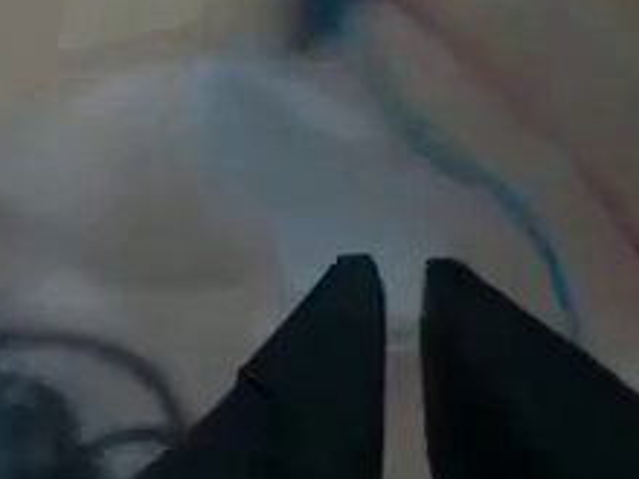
Need the closer of the point at 611,114 and the point at 4,120 to the camera.
=> the point at 611,114
Could you estimate how far the point at 489,50 is from the camera? [cm] No need to be exact. Say it as you would aloud.
=> seventeen centimetres
is the camera less than 41 centimetres away from the point at 422,56
=> yes
